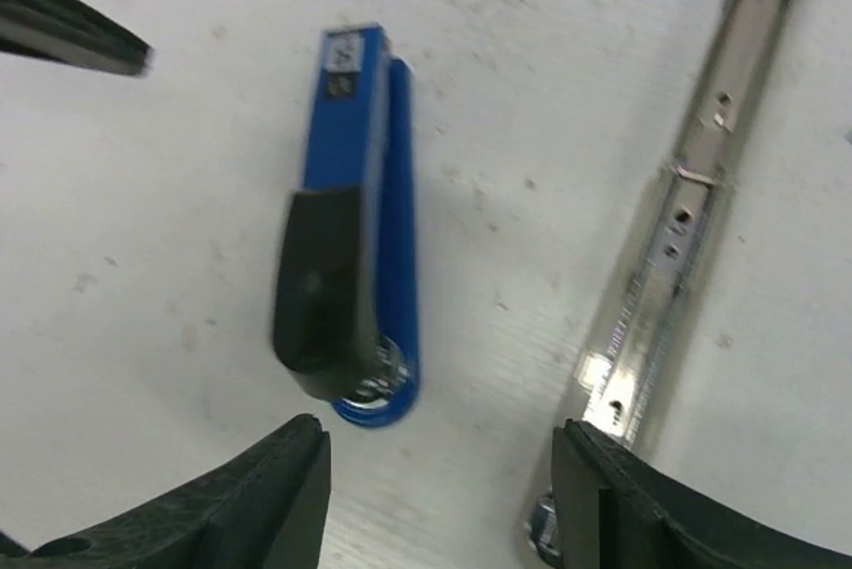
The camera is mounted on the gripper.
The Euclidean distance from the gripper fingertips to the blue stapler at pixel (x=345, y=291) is 2.4 in.
